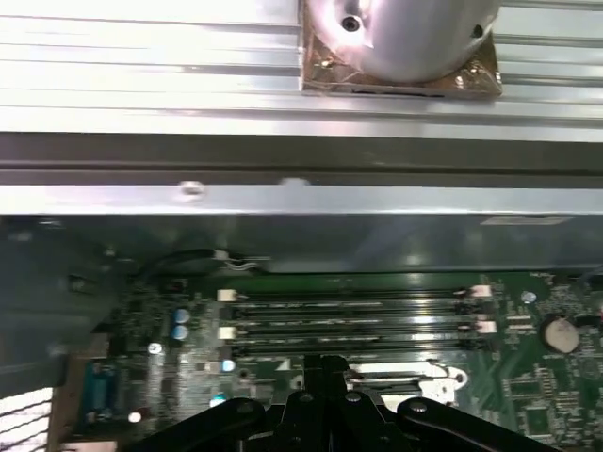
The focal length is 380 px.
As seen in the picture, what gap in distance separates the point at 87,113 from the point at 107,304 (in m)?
0.161

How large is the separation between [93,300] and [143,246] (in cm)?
3.1

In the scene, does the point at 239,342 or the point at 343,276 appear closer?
the point at 239,342

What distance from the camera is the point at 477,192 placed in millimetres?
87

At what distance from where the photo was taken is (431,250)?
177mm

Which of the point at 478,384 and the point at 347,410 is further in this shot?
the point at 478,384

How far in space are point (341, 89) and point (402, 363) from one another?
0.199 metres

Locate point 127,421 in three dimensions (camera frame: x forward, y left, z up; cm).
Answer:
(19.8, 9.2, -10.3)

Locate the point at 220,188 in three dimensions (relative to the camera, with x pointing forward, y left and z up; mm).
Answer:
(83, 18, 9)

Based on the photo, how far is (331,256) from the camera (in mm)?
188

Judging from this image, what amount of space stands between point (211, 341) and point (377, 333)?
9.7 cm

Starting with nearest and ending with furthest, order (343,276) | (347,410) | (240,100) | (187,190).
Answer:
1. (187,190)
2. (347,410)
3. (343,276)
4. (240,100)

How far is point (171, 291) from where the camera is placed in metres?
0.221

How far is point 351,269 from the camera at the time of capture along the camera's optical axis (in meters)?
0.219

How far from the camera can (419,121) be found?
0.943 feet

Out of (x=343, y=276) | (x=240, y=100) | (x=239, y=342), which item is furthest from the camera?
(x=240, y=100)

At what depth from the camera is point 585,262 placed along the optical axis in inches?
8.56

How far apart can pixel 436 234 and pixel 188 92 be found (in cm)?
21.0

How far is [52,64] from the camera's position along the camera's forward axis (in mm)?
270

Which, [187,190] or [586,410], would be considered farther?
[586,410]

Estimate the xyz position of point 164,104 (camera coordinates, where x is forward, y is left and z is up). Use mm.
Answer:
(267, 97, 90)

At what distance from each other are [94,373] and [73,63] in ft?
0.717

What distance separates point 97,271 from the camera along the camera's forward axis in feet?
0.502
